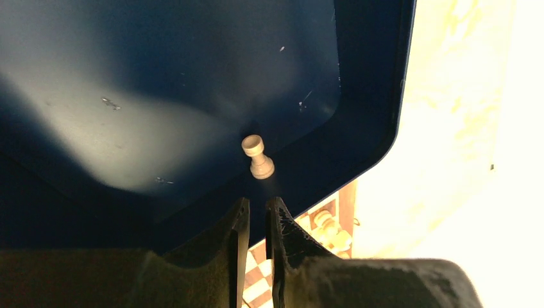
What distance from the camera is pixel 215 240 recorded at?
86 mm

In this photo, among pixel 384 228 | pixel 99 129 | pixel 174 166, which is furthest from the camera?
pixel 384 228

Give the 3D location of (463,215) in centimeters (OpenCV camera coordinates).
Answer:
(44.9, 14.2, 65.4)

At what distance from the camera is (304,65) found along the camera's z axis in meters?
0.17

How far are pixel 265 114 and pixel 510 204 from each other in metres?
0.71

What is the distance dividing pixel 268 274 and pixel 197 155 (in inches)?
6.36

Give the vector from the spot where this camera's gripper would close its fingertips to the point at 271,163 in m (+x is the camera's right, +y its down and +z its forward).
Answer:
(0.004, -0.020, 0.047)

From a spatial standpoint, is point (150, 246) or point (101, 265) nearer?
point (101, 265)

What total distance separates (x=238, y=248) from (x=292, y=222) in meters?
0.02

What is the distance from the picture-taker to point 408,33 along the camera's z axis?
0.12 meters

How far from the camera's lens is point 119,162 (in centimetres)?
15.2

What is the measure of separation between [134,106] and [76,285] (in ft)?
0.41

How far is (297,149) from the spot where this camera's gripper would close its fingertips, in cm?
7.0

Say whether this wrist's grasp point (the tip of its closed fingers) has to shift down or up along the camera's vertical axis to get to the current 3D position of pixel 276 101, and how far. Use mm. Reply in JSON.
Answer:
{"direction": "up", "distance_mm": 61}

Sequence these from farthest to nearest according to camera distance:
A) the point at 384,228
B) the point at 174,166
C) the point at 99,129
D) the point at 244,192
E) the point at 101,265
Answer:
the point at 384,228 → the point at 244,192 → the point at 174,166 → the point at 99,129 → the point at 101,265

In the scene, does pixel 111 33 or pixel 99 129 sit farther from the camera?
pixel 99 129

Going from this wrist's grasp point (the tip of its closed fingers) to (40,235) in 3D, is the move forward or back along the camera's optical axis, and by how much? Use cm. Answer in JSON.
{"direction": "back", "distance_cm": 3.4}

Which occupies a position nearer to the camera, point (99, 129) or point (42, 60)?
point (42, 60)

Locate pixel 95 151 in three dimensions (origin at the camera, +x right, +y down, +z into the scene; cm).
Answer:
(-9.4, -0.3, 14.2)

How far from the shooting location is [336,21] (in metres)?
0.17

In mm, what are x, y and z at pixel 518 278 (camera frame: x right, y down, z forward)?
(499, 249, 561)

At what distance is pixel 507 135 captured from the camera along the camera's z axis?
0.47m

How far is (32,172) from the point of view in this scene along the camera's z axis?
0.13 m

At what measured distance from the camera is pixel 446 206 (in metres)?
0.56

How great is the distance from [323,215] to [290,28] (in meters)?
0.16

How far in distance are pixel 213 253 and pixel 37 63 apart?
10.8cm

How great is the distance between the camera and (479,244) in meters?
0.62
